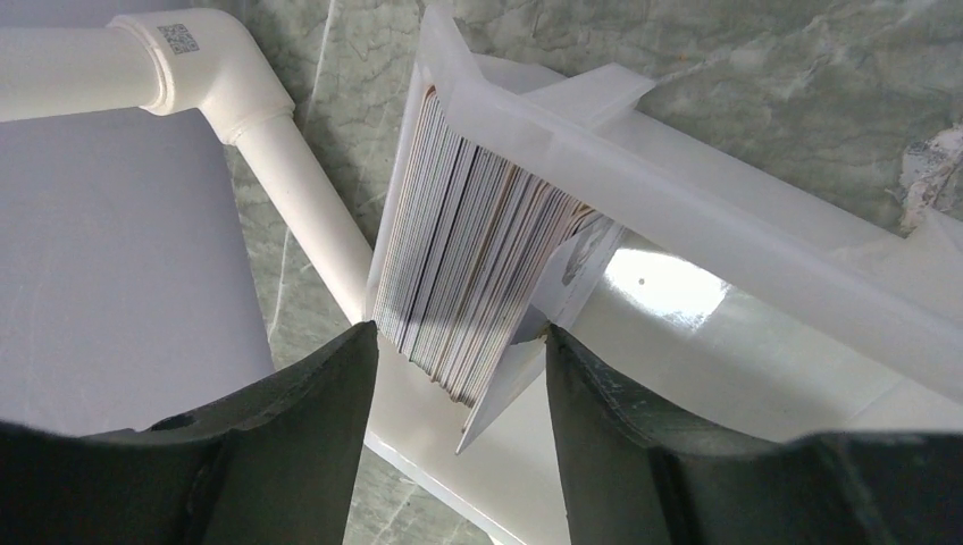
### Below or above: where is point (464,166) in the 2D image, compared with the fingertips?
Above

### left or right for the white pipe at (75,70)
Left

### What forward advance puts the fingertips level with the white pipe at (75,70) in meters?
Roughly 0.063m

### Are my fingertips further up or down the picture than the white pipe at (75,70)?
Down

